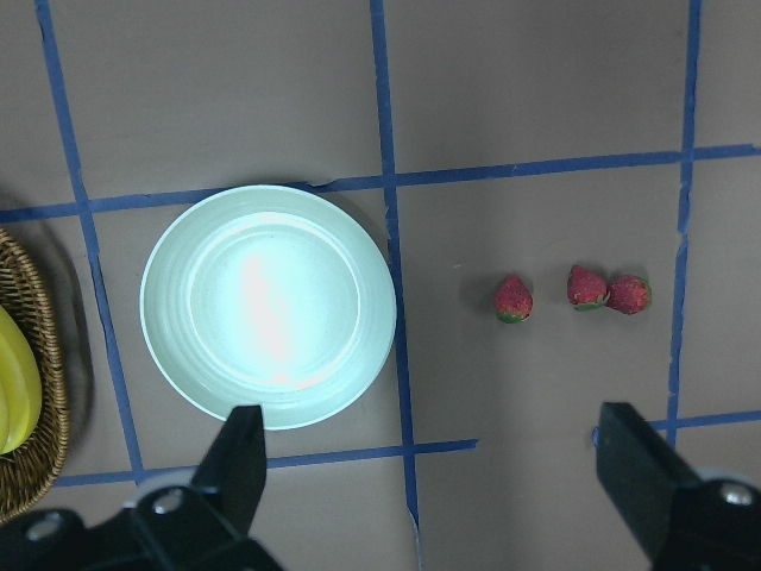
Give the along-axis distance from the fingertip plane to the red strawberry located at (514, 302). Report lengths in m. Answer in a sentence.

Counting only the direction the gripper points, the red strawberry located at (514, 302) is ahead of the jaw tips by 0.278 m.

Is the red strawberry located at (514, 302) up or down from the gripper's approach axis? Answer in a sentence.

For pointing at the red strawberry located at (514, 302), the required vertical shift in the gripper's own frame is down.

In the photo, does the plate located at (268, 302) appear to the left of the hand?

yes

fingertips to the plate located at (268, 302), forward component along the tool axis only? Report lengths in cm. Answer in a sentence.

Ignoring sideways offset, the plate located at (268, 302) is ahead of the fingertips along the gripper's axis by 28.6 cm.

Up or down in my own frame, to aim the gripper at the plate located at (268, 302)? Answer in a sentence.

In gripper coordinates, the vertical direction toward the plate located at (268, 302) is down.

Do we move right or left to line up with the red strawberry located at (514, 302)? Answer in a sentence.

For alignment with the red strawberry located at (514, 302), the direction of travel is right.

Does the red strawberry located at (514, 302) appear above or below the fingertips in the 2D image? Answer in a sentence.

In the 2D image, the red strawberry located at (514, 302) is above the fingertips.

